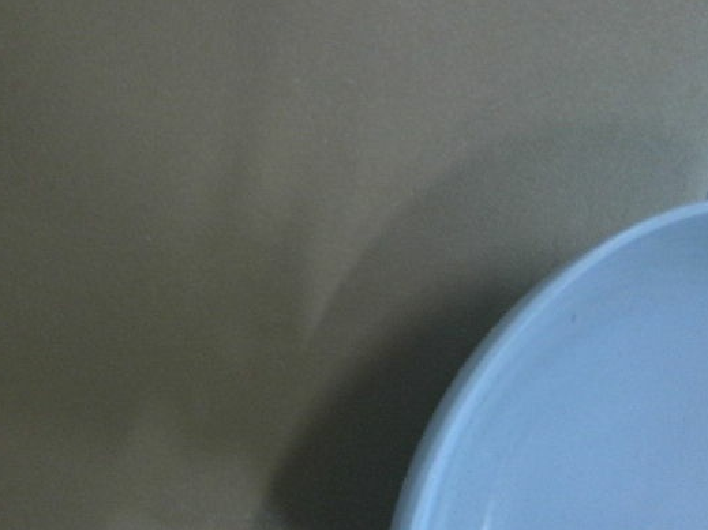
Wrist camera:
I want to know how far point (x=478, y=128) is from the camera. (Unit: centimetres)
16.9 cm
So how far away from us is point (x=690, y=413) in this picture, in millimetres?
205 mm
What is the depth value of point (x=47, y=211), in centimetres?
13.0 cm
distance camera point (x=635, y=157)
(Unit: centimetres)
19.2 cm
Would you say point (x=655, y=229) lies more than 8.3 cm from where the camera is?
yes
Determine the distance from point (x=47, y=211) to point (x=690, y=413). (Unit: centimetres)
19.6 cm
